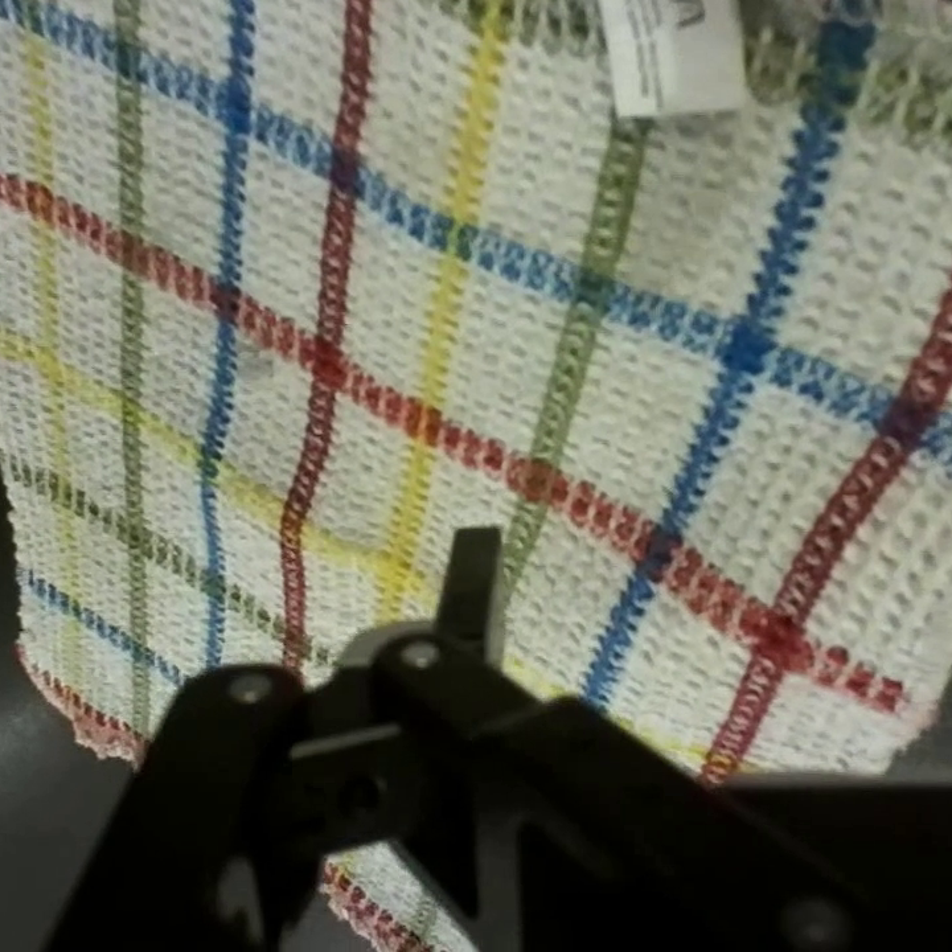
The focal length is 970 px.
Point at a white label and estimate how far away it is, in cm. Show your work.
Position in the image: (676, 60)
Edges: (607, 60), (743, 51)
Apparent size = √((743 − 607)² + (60 − 51)²) = 136 px
Physical size ≈ 2.1 cm
Distance = focal length × physical size ÷ apparent size = 970 × 2.1 ÷ 136 = 15.0 cm
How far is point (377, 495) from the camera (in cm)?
21.9
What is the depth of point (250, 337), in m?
0.22
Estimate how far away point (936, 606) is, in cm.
16.6
